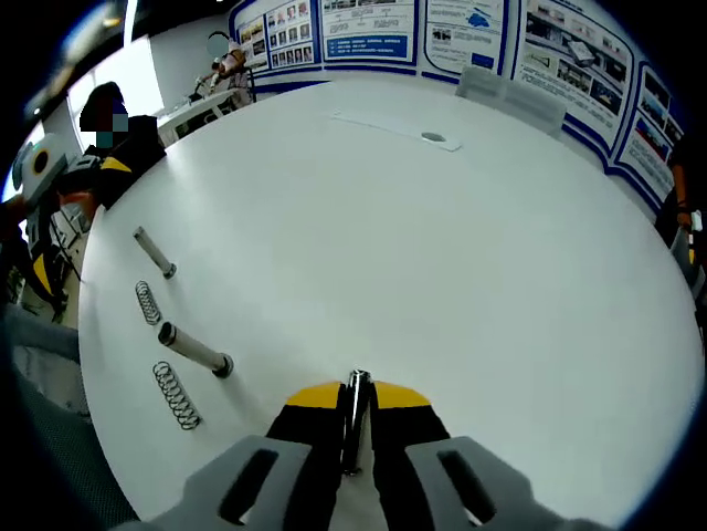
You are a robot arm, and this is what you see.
Query: Depth estimate for the pin located at (354, 437), please. [cm] Leave out the unit.
Result: 9.9
Query: how far away is the spot at (345, 81) from the camera in this shot
[cm] Leave out the unit.
Result: 75.9
Query: From this vantage point, how far off is the spot at (292, 169)? [cm] Leave out the unit.
Result: 25.7
Query: Which of the spot at (255, 309) or the spot at (475, 91) is the shorter distance from the camera?
Result: spot at (255, 309)
Query: Has the spot at (503, 200) got more than 40 centimetres of space between it and the camera? Return a boolean.
Result: false
Query: the depth at the spot at (519, 333)? [cm] Leave out the unit.
Result: 13.2
Query: Check whether the distance from the camera to the spot at (318, 267) is below 30 centimetres. Return a boolean.
Result: true
